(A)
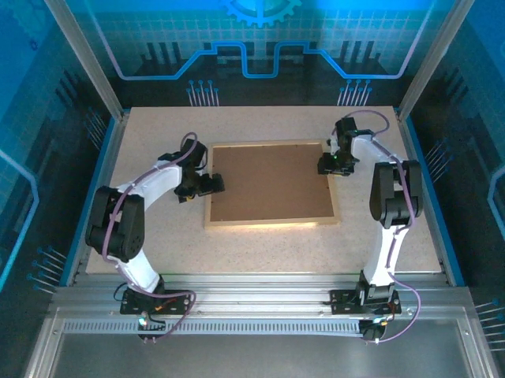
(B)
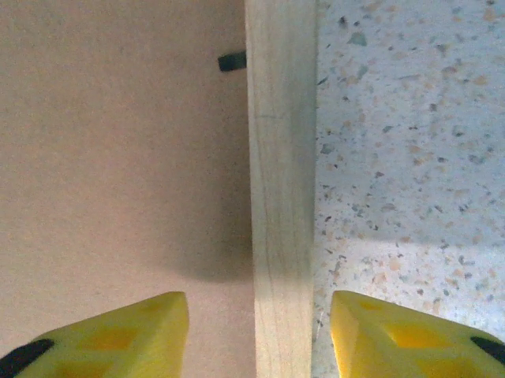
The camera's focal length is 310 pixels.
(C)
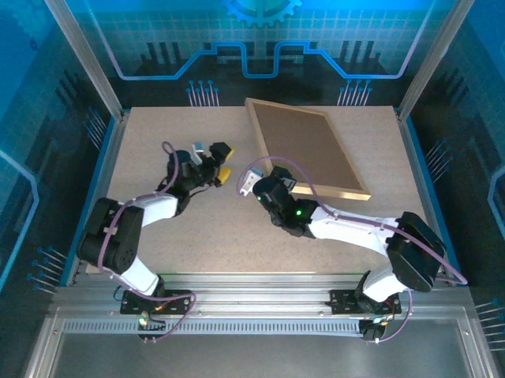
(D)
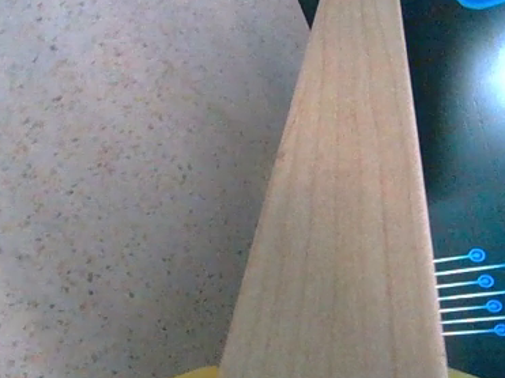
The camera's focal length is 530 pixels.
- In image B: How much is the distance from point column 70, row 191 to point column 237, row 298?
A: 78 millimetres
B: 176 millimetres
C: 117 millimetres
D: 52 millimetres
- A
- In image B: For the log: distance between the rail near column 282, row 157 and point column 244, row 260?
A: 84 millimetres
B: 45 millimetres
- B
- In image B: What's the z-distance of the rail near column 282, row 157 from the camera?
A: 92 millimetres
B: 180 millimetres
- A
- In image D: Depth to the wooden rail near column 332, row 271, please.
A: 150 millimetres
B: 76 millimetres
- B
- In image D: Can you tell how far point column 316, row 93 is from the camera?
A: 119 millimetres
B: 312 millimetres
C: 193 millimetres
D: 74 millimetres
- A
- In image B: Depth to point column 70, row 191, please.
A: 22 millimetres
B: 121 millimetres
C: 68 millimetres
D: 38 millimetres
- B
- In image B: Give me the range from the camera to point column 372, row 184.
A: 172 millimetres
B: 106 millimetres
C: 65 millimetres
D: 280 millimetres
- B
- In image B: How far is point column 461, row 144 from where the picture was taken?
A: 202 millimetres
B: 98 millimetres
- B
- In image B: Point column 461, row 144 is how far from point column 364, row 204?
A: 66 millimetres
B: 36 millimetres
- B
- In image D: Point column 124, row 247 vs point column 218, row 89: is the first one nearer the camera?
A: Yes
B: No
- A
